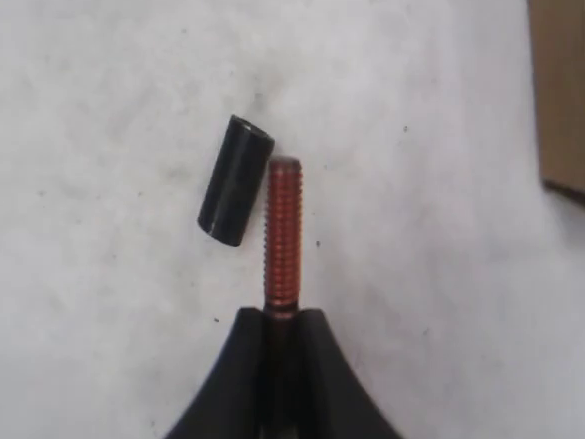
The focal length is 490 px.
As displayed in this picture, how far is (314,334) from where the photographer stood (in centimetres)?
10.9

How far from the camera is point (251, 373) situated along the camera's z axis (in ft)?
0.311

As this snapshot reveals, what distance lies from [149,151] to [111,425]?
0.351ft

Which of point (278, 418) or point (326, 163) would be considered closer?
point (278, 418)

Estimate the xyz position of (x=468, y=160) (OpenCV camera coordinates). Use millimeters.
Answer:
(58, -20, 168)

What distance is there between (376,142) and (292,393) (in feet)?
0.282

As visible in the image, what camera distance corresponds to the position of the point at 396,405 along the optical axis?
19.6cm

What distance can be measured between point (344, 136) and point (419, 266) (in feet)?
0.180

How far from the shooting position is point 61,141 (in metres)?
0.166

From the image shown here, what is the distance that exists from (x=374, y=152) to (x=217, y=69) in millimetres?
58

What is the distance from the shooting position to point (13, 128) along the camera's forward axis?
165mm

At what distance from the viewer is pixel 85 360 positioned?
0.188 m

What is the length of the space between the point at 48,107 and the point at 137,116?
0.029 meters

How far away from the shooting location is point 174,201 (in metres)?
0.173

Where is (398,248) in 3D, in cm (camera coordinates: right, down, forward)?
(3.7, 1.0, 17.9)

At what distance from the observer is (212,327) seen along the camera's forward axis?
0.186 metres

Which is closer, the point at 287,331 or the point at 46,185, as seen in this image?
the point at 287,331

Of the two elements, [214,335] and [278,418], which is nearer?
[278,418]

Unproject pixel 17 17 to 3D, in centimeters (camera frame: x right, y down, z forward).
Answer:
(-8.5, -6.3, 15.3)

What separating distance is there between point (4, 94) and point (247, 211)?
8.8 cm

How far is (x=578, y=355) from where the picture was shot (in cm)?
18.9
